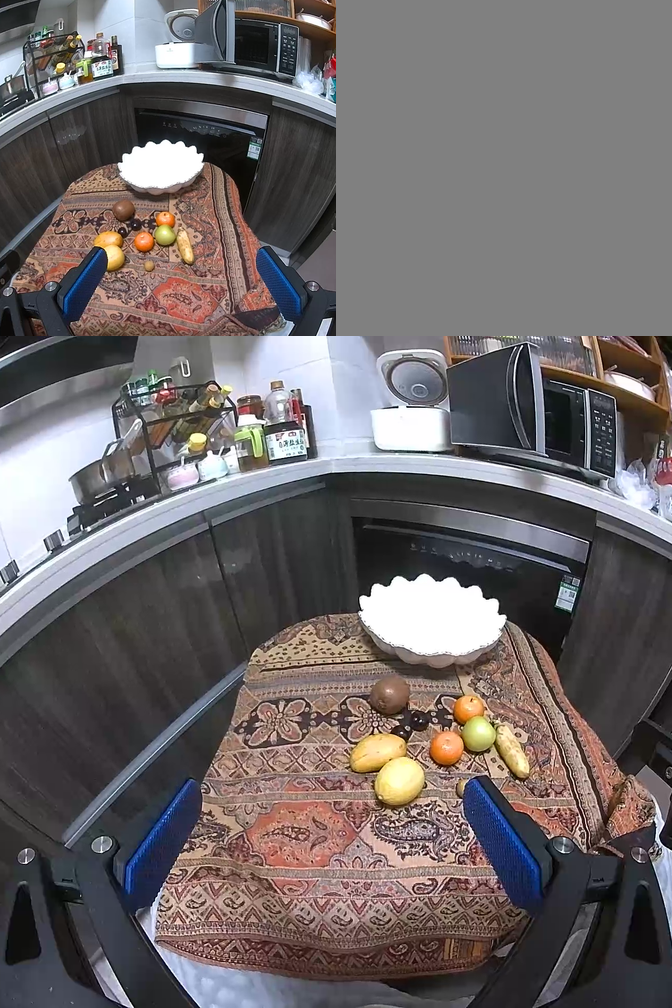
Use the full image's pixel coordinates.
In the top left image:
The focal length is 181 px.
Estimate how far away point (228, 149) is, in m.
0.664
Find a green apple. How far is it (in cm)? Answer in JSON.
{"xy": [165, 235], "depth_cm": 40.2}
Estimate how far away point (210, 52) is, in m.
0.749
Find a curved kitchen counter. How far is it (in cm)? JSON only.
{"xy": [208, 81], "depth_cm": 50.7}
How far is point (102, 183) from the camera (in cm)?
60.9
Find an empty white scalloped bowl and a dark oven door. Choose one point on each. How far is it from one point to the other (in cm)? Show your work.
Empty white scalloped bowl: pixel (161, 169), depth ≈ 64.6 cm
Dark oven door: pixel (202, 134), depth ≈ 68.1 cm
Difference in the image plane ≈ 21.3 cm
Depth difference = 68.1 - 64.6 = 3.5 cm
Straight-line distance = sqrt(difference in the image plane^2 + depth difference^2) = sqrt(21.3^2 + 3.5^2) = 21.6 cm
